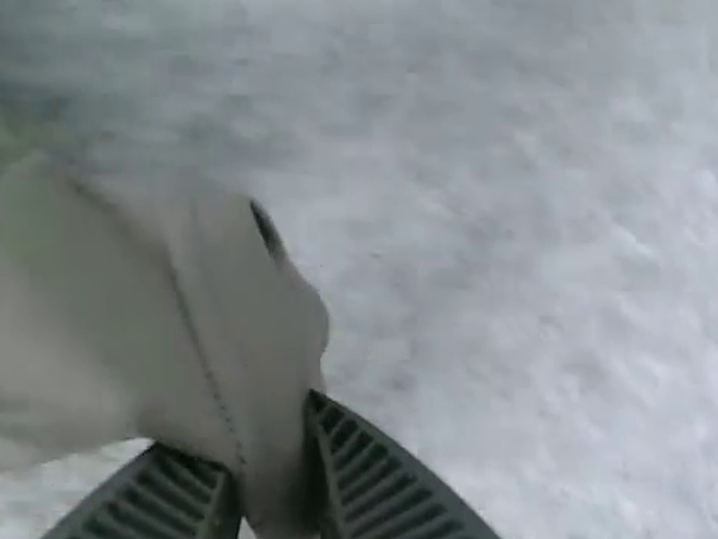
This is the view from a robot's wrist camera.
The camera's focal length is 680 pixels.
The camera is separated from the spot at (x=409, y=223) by 24.4cm.
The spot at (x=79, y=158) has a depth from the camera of 22.7cm.
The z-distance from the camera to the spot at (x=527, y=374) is 25.7cm.
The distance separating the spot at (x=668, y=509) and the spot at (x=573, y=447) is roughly 4.9cm.
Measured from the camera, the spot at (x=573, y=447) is 26.3cm away.
